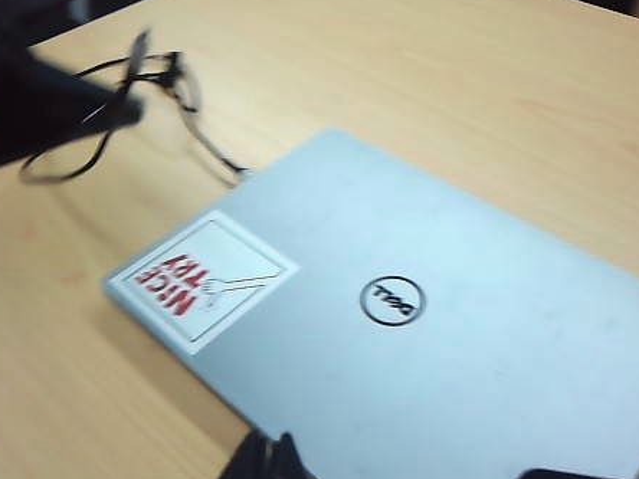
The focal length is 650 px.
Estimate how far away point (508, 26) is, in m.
0.713
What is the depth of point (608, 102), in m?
0.597
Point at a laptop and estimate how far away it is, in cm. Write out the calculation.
Position in the image: (438, 348)
Edge pixels: (170, 233), (635, 475)
Apparent span = sqrt((635 - 170)**2 + (475 - 233)**2) = 524 px
True span ~ 31.9 cm
Depth = focal length * true span / apparent span = 650 * 31.9 / 524 = 39.6 cm
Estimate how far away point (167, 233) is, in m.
0.464
